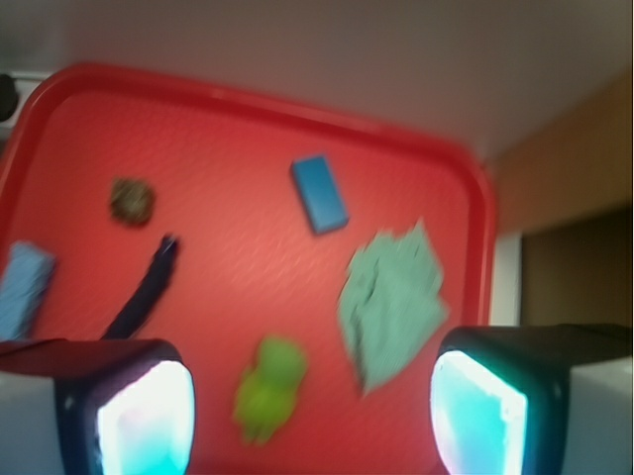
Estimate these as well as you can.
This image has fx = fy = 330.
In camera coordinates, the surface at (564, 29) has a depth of 183 mm.
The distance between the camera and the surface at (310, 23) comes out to 220 mm.
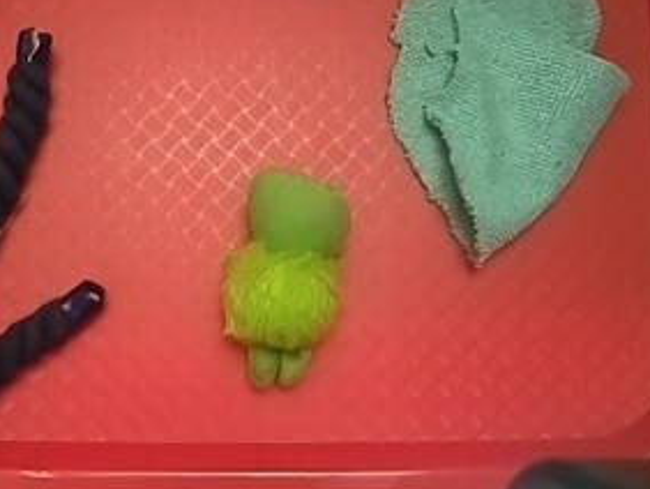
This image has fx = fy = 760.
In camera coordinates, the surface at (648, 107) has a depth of 331 mm.
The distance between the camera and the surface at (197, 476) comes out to 274 mm.
